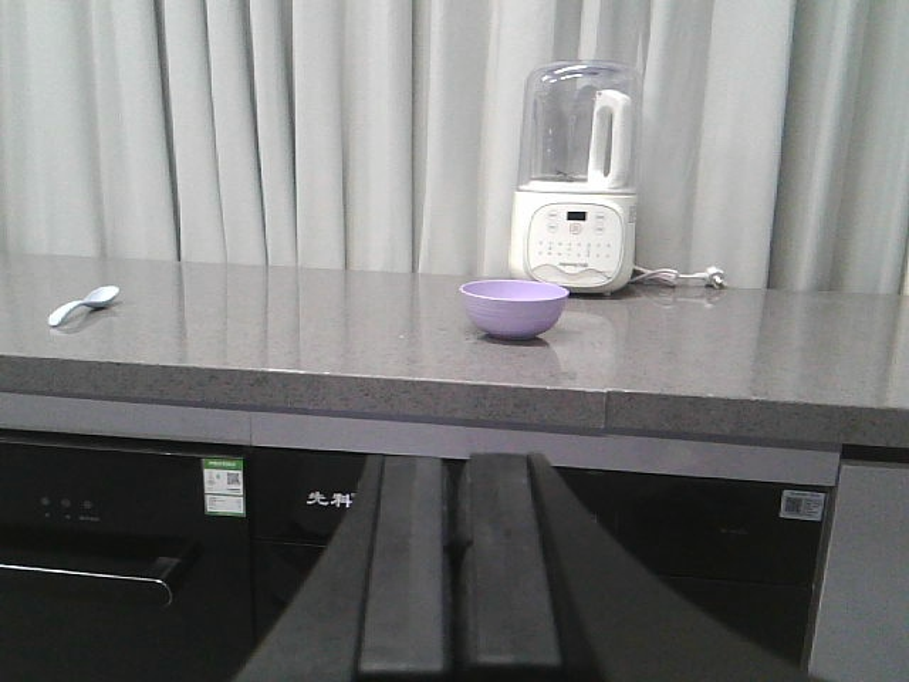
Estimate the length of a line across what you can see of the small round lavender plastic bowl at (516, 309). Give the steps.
Actual size ≈ 11.3 cm
Edge pixels: (466, 309), (561, 309)
Size in pixels = 561 - 466 = 95 px
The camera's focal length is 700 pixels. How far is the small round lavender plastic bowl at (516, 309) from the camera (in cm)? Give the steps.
Depth = focal length * actual size / size in pixels = 700 * 11.3 / 95 = 83.3 cm
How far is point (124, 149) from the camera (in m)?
1.378
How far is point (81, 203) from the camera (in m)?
1.414
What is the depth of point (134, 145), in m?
1.359
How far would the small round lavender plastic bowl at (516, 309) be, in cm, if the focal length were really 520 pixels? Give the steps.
Depth = focal length * actual size / size in pixels = 520 * 11.3 / 95 = 61.9 cm
